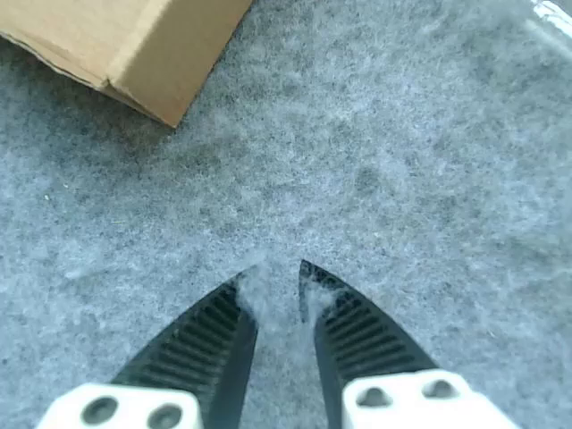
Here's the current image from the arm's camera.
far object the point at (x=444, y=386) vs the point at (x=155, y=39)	The point at (x=155, y=39).
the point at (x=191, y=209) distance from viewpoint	5 inches.
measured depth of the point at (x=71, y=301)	6 inches.
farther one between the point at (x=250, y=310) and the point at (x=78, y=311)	The point at (x=78, y=311).
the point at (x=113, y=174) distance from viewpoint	6 inches.
